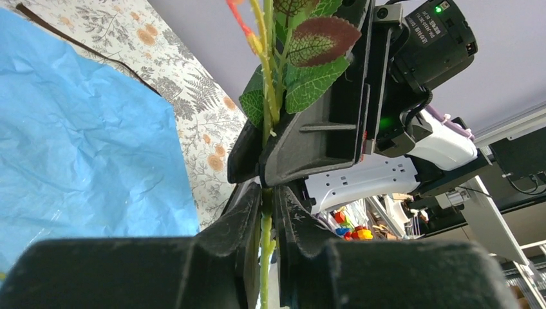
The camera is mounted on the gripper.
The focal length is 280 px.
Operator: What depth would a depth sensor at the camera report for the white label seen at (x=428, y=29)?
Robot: 204 millimeters
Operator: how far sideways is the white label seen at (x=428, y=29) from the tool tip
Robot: right: 117 millimeters
